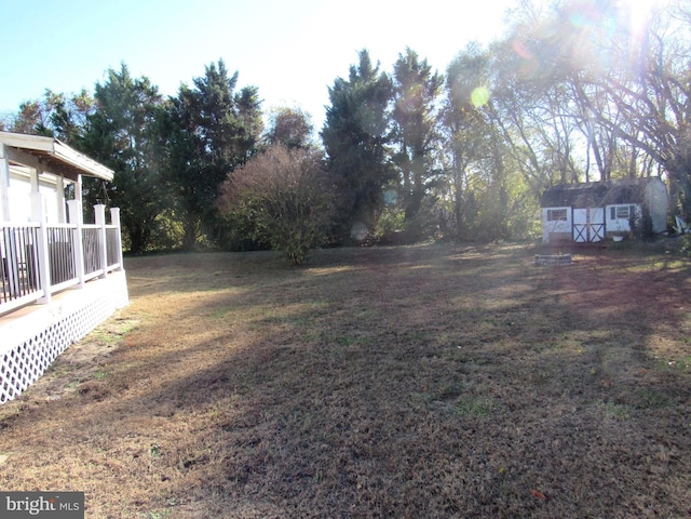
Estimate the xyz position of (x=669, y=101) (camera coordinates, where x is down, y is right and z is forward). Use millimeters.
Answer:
(-4608, 9452, 12312)

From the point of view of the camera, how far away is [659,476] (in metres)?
2.29

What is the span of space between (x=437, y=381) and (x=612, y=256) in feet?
45.3

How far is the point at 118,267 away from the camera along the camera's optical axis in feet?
26.6

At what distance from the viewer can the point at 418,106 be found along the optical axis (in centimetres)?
2270

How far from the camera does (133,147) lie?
2392cm

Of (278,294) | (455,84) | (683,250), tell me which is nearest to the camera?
(278,294)

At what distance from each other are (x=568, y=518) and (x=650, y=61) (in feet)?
46.4

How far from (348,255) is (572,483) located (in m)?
16.9

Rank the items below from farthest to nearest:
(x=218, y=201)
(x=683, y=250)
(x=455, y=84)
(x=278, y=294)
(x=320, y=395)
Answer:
1. (x=455, y=84)
2. (x=218, y=201)
3. (x=683, y=250)
4. (x=278, y=294)
5. (x=320, y=395)

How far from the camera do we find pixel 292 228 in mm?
14641

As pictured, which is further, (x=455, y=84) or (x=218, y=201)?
(x=455, y=84)

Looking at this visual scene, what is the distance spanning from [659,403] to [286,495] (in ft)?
9.12

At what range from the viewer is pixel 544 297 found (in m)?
7.42

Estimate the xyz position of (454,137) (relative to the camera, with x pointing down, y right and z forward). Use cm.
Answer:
(-665, 595, 2316)

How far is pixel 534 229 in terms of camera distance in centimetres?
2548

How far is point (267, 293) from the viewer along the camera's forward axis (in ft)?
30.4

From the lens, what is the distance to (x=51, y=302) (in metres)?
4.66

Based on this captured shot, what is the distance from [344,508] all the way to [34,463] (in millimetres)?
1977

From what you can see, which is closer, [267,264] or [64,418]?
[64,418]

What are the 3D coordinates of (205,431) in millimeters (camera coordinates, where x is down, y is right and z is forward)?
(1213, -985, 2977)

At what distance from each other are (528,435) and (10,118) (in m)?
35.9

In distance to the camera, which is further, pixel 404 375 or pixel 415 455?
pixel 404 375
